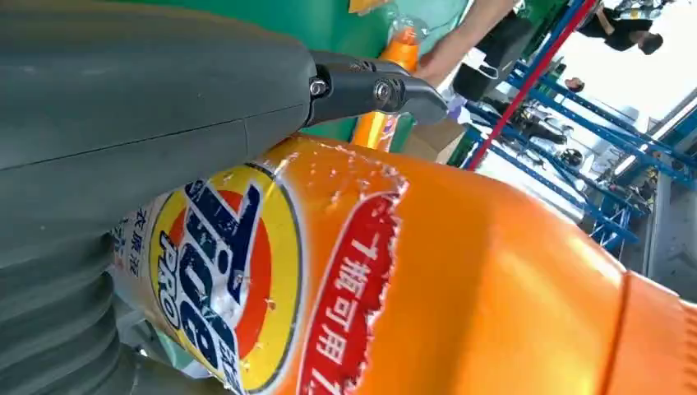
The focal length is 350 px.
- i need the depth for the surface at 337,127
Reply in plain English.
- The z-distance from the camera to the surface at 337,127 is 0.629 m.
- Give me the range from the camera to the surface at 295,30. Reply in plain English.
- The surface at 295,30 is at a depth of 0.399 m.
